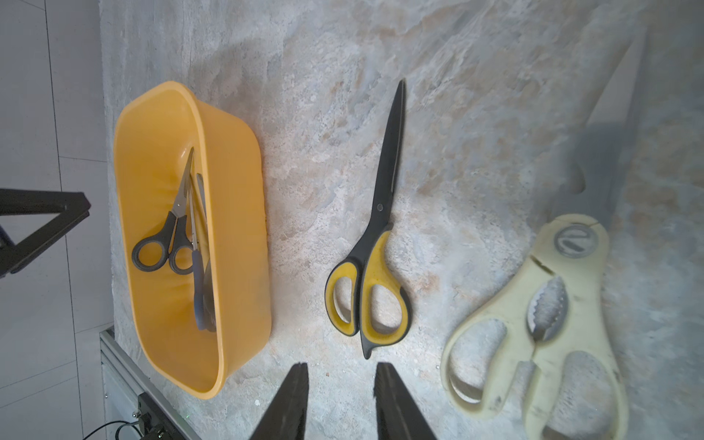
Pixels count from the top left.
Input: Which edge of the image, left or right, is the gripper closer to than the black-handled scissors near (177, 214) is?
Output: right
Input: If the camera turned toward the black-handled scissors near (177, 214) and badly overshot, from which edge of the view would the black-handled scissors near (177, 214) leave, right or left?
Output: right
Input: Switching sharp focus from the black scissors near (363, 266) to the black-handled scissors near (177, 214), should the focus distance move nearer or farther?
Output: farther
